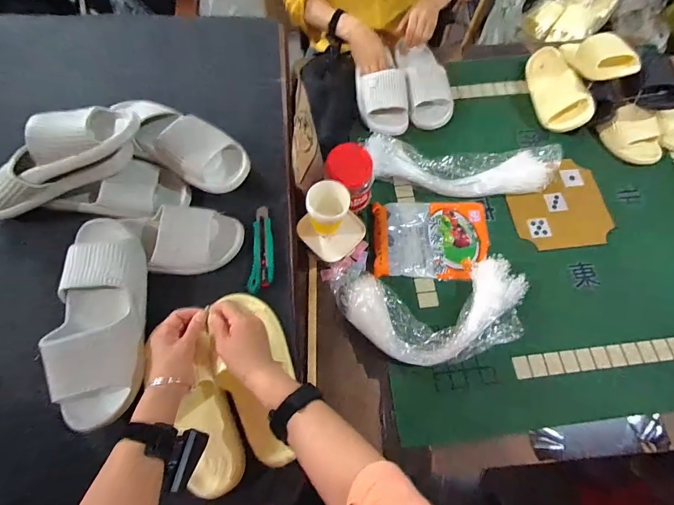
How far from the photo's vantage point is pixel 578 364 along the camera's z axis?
66.9 cm

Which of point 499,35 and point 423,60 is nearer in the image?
point 423,60

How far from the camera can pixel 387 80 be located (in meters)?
0.84

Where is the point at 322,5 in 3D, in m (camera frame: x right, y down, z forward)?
(-0.036, -0.600, 0.872)

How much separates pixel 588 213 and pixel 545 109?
265mm

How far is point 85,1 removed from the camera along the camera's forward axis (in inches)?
39.88

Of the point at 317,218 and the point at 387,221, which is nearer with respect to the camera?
the point at 317,218

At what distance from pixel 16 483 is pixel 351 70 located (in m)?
0.99

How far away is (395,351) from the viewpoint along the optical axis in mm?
634

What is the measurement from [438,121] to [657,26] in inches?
28.40

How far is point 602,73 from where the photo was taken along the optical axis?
0.77 m

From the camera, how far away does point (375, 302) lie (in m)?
0.65

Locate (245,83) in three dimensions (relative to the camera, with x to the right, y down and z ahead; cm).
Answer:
(-22.1, -41.0, 87.2)

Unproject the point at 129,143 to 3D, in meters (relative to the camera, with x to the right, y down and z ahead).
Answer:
(-0.344, -0.181, 0.597)

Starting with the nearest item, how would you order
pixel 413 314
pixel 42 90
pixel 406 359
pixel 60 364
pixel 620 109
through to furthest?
pixel 60 364
pixel 406 359
pixel 413 314
pixel 620 109
pixel 42 90

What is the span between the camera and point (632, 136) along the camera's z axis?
2.662 feet

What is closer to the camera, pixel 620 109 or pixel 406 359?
pixel 406 359

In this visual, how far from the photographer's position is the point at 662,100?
0.81 meters

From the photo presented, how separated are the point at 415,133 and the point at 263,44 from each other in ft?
1.40

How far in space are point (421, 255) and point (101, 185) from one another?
1.942ft

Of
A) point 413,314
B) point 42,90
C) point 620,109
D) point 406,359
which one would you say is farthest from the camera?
point 42,90

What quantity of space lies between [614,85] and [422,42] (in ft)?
1.47

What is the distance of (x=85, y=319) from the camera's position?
1.641 feet
